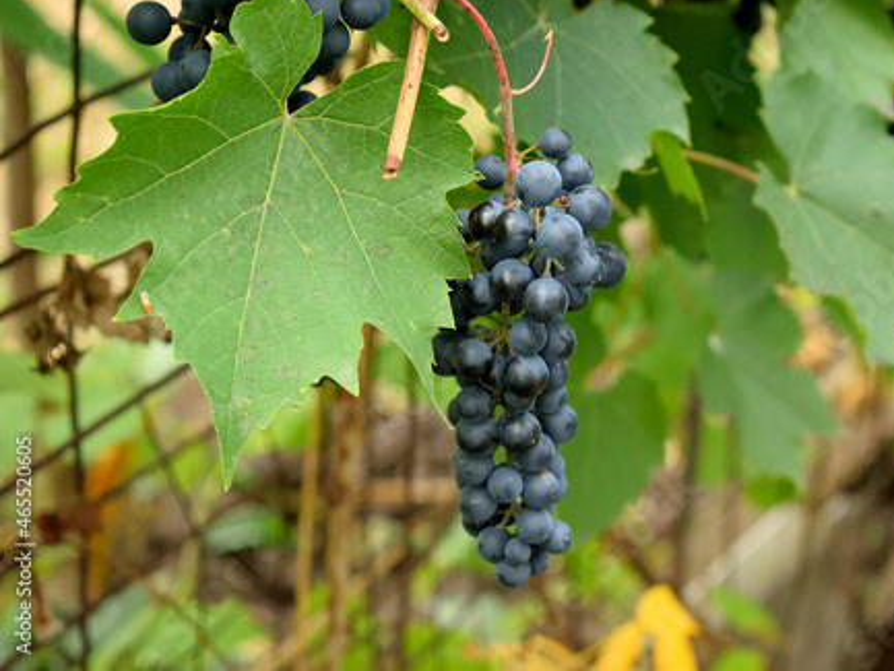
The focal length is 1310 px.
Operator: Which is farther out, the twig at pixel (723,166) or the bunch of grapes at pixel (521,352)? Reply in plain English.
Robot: The twig is further away.
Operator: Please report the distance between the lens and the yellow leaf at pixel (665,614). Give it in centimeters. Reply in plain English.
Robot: Around 86.0cm.
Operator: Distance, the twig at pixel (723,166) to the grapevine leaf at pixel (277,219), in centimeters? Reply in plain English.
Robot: Best guess: 25.1cm.
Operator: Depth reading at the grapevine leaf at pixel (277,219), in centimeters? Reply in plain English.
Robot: I'd say 45.0cm.
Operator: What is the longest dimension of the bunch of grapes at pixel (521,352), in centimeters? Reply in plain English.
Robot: 15.6cm or so.
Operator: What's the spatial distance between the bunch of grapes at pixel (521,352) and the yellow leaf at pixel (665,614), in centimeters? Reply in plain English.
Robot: Looks like 46.0cm.
